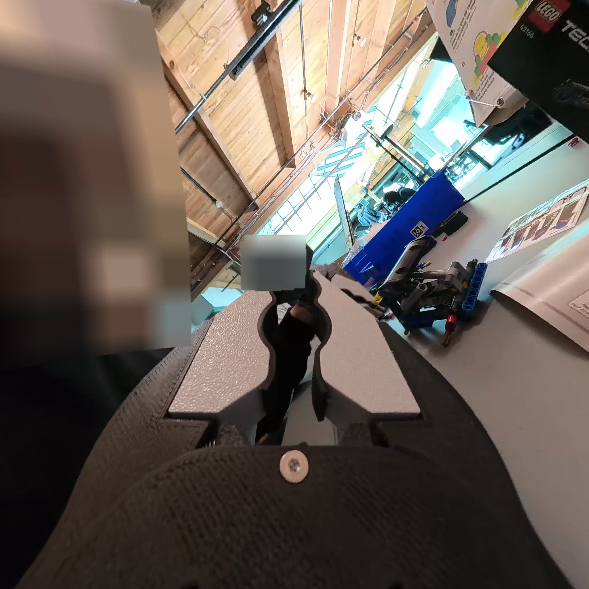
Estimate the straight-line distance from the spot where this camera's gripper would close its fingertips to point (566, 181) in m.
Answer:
0.318

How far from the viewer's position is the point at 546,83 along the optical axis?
0.217 m

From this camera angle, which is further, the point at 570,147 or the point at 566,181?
the point at 570,147

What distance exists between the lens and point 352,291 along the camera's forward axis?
1.242 feet

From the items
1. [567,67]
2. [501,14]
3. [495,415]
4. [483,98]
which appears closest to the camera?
[495,415]

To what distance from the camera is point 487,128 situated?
1.627 m

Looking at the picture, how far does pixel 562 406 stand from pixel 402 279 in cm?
12.3

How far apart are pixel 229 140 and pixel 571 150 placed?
4357 millimetres

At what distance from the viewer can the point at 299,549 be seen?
0.131ft

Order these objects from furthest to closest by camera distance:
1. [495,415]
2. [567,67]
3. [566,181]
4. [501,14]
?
[501,14] → [566,181] → [567,67] → [495,415]

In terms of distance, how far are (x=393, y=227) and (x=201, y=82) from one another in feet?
11.186

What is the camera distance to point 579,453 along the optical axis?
0.284 ft

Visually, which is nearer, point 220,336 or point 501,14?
point 220,336

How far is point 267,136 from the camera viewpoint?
4476 mm

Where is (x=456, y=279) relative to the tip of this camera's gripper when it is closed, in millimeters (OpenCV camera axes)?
(133, 2, 51)

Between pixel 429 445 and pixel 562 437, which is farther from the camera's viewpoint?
pixel 562 437

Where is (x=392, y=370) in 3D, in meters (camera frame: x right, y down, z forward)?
(0.030, 0.023, 0.075)

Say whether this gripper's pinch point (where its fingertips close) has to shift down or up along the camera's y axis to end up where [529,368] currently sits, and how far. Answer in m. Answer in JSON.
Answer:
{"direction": "down", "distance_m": 0.053}

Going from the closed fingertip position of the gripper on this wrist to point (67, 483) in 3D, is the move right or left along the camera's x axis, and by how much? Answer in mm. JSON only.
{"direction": "left", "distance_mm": 189}

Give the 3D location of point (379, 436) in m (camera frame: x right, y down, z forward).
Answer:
(0.021, 0.035, 0.061)

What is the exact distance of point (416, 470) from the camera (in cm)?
4.9

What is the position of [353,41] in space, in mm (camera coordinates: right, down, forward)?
(1057, -4500, 4402)

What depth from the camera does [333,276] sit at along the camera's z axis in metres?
0.408

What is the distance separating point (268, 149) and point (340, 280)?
205.88 inches

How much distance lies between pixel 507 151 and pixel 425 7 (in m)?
3.647

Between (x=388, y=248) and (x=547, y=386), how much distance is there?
1.829 ft

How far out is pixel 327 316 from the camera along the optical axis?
9.7 cm
